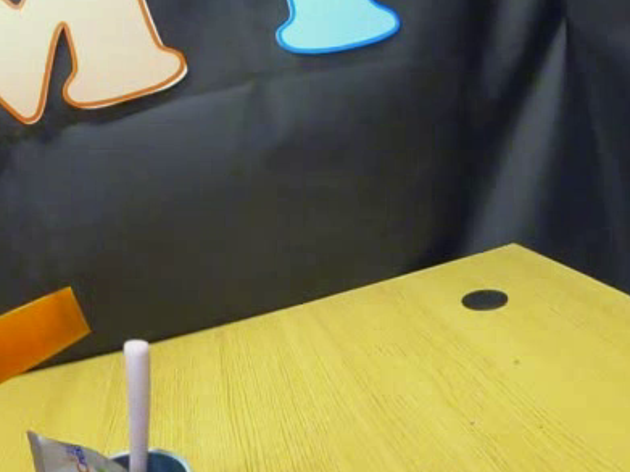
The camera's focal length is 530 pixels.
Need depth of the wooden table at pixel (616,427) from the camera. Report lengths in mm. 321
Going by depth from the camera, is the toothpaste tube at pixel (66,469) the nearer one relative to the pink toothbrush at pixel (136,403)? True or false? true
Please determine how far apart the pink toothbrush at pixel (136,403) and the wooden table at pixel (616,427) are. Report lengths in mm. 341
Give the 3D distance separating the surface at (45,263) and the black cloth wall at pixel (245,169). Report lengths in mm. 279
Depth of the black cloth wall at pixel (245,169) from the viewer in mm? 617
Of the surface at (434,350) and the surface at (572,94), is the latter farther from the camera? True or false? true
